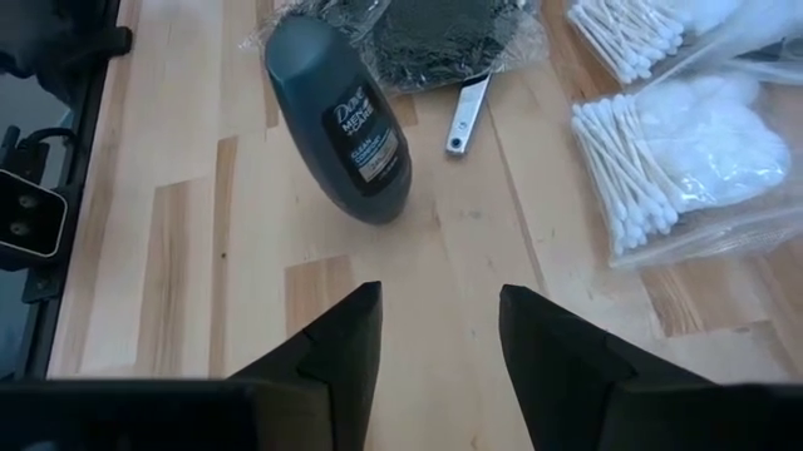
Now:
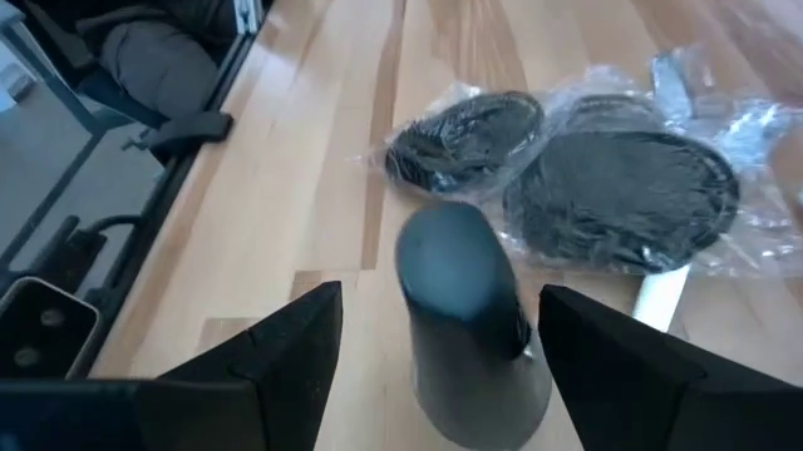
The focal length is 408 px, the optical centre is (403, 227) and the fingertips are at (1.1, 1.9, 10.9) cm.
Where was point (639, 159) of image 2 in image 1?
[453, 1]
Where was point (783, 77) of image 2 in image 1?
out of view
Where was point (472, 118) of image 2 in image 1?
out of view
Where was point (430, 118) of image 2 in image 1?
out of view
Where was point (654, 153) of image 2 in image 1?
out of view
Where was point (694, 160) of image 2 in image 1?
out of view
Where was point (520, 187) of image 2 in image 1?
[373, 39]
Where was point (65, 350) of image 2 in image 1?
[45, 226]
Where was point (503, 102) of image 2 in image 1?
out of view
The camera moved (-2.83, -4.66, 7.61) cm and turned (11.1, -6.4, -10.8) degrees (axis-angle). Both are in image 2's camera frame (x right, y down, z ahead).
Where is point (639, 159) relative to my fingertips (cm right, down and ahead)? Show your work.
Match in image 1: (453, 1)
Lens distortion: small
With the camera's turn undone = (453, 1) rotated by (-11.1, 6.4, 10.8) degrees = (526, 107)
Parallax in x = 526 - 639 = -113 px
Pixels from centre = 526 - 403 = 123 px
Depth = (focal length * move right - pixels from centre * move ahead) / parallax = (408 * (-2.83) - 123 * 7.61) / (-113) = (-1154.64 - 936.03) / (-113) = -2090.67 / (-113) = 18.5 cm
Right of the camera = (x - centre x) * depth / focal length = (639 - 403) * 18.5 / 408 = 10.7 cm
Down from the camera = (y - centre y) * depth / focal length = (159 - 227) * 18.5 / 408 = -3.1 cm
From the fingertips = (right, down, depth) - fingertips = (10.7, -3.1, 18.5) - (1.1, 1.9, 10.9) = (9.6, -5.0, 7.6) cm
Between the fingers? no
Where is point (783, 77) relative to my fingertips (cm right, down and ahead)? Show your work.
Match in image 1: out of view, so can't triangulate
Depth by eye ≈ 23.5 cm
Right of the camera ≈ 22.1 cm
Down from the camera ≈ -8.8 cm
From the fingertips = (right, down, depth) - fingertips = (22.1, -8.8, 23.5) - (1.1, 1.9, 10.9) = (21.0, -10.7, 12.6) cm
Between the fingers? no
